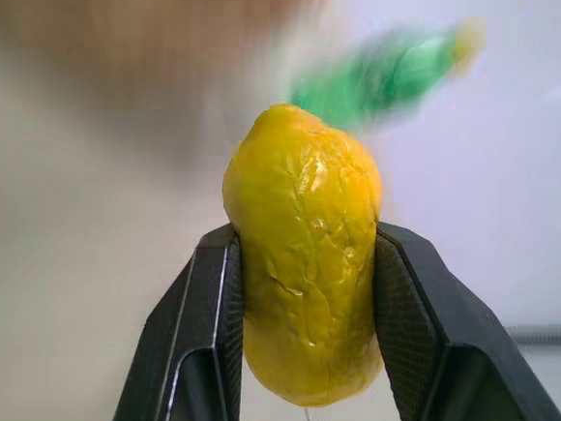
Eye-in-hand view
Operator: What's the z-distance of point (386, 323) from the camera?
Robot: 3.0 in
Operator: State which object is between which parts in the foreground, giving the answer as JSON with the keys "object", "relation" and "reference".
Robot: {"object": "wrinkled yellow object", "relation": "between", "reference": "dark gripper fingers"}
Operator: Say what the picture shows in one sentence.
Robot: It shows a close-up of a wrinkled yellow, lemon-like object gripped between two dark fingers, with a blurred green item behind it.
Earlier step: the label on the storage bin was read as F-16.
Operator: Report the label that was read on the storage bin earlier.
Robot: The label was F-16.
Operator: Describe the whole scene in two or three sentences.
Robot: A dark two-fingered gripper holds a wrinkled, shiny yellow object that looks like a lemon. Behind it, out of focus, are a green item with a yellow end and a brownish shape near the top. The background is a blurry mix of pale beige and light grey-lavender surfaces.
